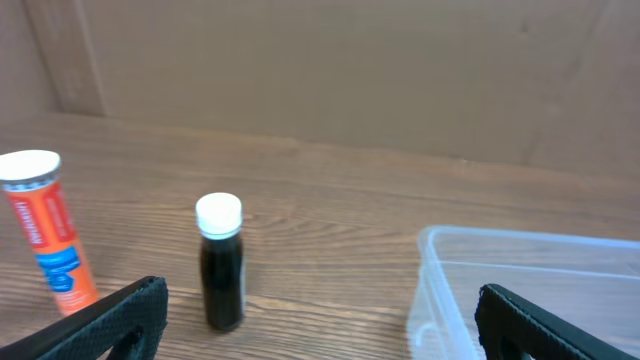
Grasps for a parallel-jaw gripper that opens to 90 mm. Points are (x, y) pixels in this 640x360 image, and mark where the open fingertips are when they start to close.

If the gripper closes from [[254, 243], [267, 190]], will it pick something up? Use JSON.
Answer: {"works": false, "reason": "slips"}

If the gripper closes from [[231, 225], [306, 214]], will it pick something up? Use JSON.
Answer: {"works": false, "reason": "finger_hits_object"}

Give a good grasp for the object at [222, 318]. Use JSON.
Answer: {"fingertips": [[183, 243], [257, 241]]}

